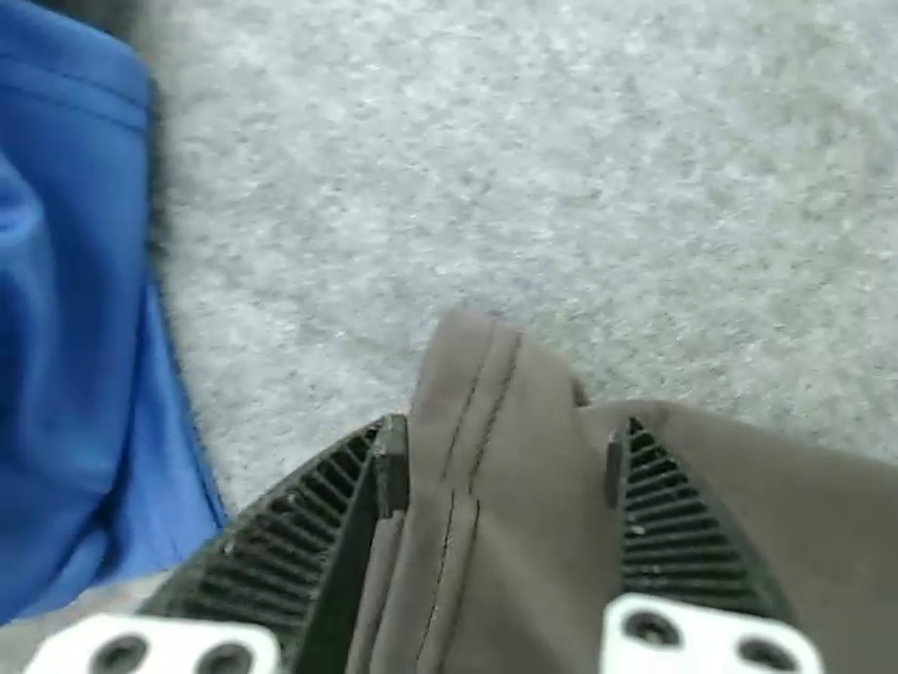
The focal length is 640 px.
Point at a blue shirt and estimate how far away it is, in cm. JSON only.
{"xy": [70, 281], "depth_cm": 13.8}
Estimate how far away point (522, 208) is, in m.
0.159
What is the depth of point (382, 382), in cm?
16.4
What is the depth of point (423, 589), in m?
0.157
